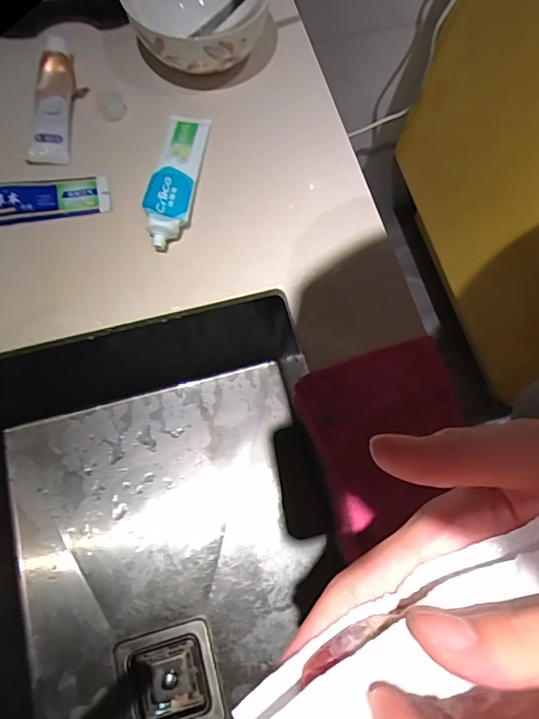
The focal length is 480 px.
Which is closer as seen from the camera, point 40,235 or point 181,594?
point 40,235

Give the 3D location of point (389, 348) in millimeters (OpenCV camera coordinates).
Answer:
(110, -10, 445)

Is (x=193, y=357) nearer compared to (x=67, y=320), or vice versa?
(x=67, y=320)

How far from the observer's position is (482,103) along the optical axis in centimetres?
104.5

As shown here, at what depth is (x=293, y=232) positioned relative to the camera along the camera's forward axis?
477mm

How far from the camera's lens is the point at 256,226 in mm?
490

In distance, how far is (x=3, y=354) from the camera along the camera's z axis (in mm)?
447

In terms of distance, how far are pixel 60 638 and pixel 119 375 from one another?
321 millimetres

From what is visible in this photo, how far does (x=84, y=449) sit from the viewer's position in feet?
2.115

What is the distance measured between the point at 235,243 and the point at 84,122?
22.4 cm

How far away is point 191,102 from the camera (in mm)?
556

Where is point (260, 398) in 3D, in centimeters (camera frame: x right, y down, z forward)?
(-1.2, 5.4, 67.1)

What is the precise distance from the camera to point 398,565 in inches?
6.79

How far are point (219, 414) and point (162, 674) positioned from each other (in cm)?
32.0

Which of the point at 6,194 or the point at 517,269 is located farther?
the point at 517,269

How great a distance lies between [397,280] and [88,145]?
0.357 meters

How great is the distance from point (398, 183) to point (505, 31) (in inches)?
17.61

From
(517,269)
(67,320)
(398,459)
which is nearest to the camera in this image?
(398,459)

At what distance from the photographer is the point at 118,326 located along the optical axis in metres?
0.455

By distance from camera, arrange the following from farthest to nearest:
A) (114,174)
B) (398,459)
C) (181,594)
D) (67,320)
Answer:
1. (181,594)
2. (114,174)
3. (67,320)
4. (398,459)

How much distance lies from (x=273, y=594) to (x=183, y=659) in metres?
0.134

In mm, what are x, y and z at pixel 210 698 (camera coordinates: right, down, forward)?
(-70, 398, 567)

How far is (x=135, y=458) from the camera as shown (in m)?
0.640
